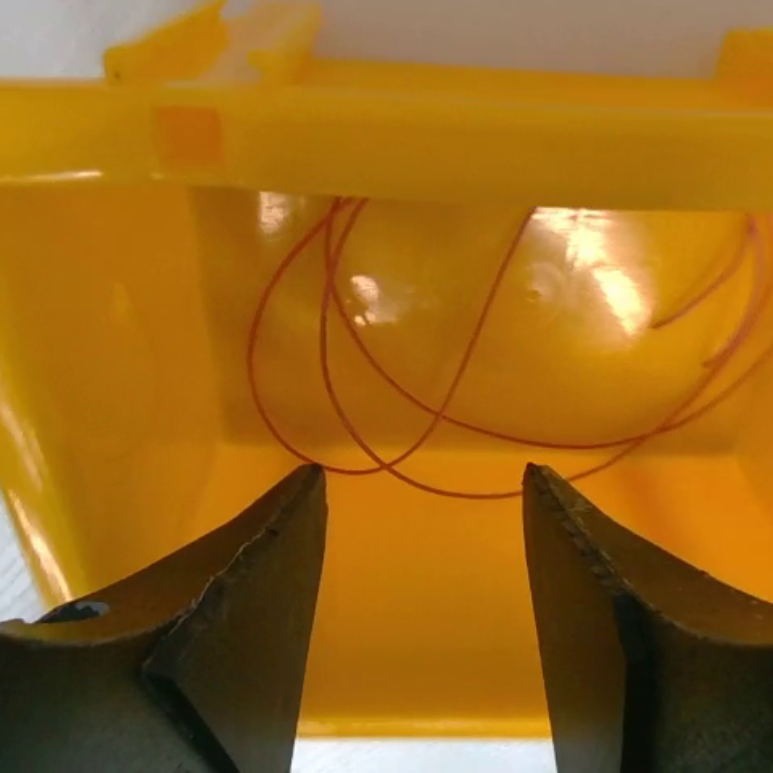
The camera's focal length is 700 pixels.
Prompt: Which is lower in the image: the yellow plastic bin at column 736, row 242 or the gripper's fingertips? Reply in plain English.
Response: In the image, the gripper's fingertips appear lower than the yellow plastic bin at column 736, row 242.

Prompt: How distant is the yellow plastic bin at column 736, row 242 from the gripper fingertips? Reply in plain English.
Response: The separation between the fingertips and the yellow plastic bin at column 736, row 242 measures 9.0 centimetres.

